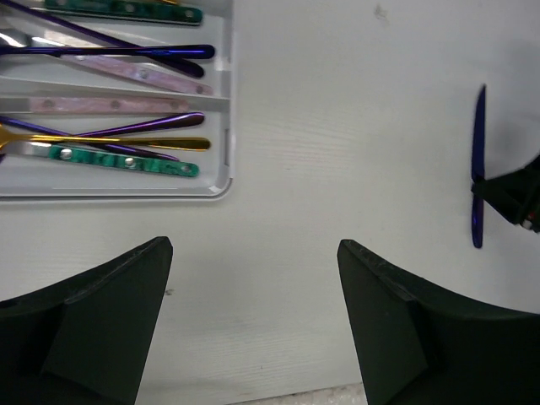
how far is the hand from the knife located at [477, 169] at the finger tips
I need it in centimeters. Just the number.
39.1
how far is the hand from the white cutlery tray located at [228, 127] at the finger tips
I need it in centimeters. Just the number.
17.5
